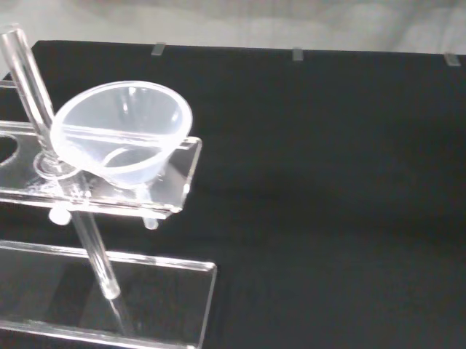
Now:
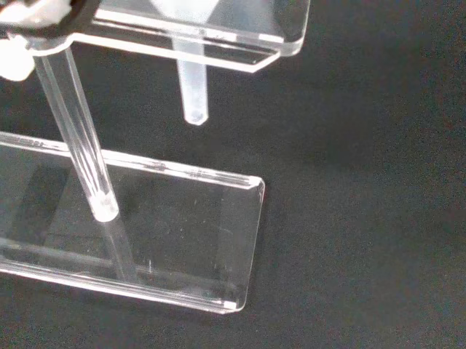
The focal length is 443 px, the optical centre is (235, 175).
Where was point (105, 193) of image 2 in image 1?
[110, 280]
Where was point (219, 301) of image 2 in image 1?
[184, 346]
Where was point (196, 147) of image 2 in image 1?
[172, 244]
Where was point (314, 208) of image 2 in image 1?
[250, 280]
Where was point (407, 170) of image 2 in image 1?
[315, 250]
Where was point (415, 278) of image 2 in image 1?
[314, 323]
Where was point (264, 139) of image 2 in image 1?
[218, 235]
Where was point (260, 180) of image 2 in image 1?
[213, 264]
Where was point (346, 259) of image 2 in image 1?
[269, 314]
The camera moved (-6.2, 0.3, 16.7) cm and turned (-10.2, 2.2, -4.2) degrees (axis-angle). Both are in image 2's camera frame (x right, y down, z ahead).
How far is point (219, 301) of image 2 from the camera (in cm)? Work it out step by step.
In image 1: (184, 346)
Lens distortion: small
Corrected for the turn = (184, 346) rotated by (10.2, -2.2, 4.2) degrees = (161, 257)
Shift in x = 161 - 219 = -58 px
Pixels from centre = 161 - 235 = -74 px
Depth = (focal length * move right - pixels from centre * move ahead) / shift = (443 * (-6.2) - (-74) * 16.7) / (-58) = (-2746.6 - (-1235.8)) / (-58) = -1510.8 / (-58) = 26.0 cm
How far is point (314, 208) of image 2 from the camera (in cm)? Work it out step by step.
In image 1: (250, 280)
Lens distortion: small
Corrected for the turn = (250, 280) rotated by (10.2, -2.2, 4.2) degrees = (228, 199)
Shift in x = 228 - 314 = -86 px
Pixels from centre = 228 - 235 = -7 px
Depth = (focal length * move right - pixels from centre * move ahead) / shift = (443 * (-6.2) - (-7) * 16.7) / (-86) = (-2746.6 - (-116.9)) / (-86) = -2629.7 / (-86) = 30.6 cm
